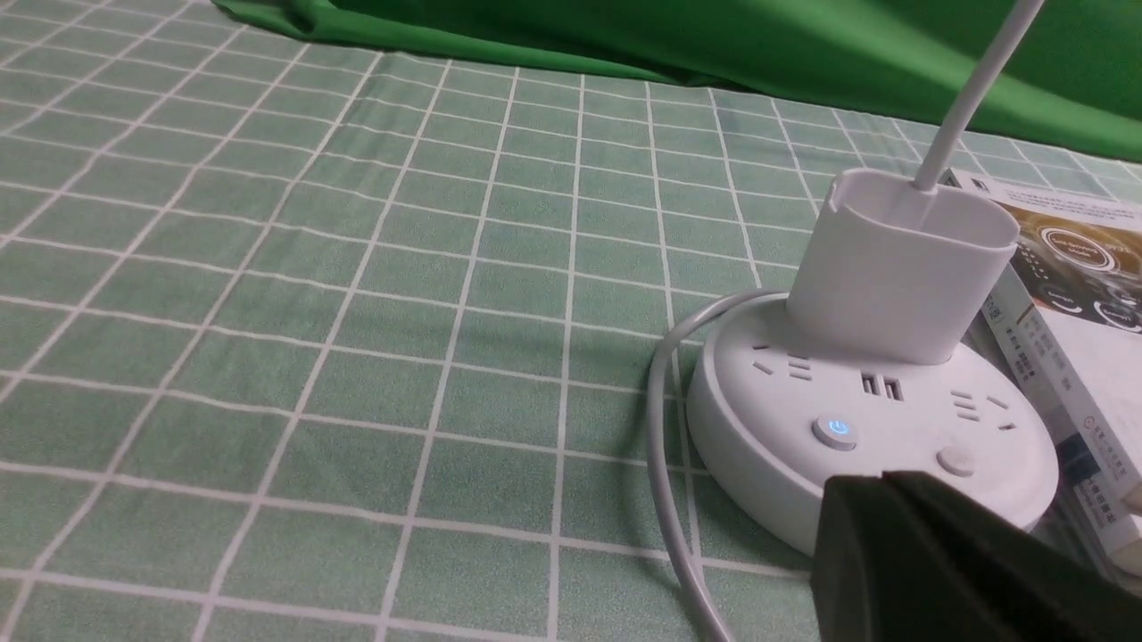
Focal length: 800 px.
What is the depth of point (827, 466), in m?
0.270
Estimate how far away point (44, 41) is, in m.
0.515
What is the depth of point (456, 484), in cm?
28.0
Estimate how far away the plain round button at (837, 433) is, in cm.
25.5
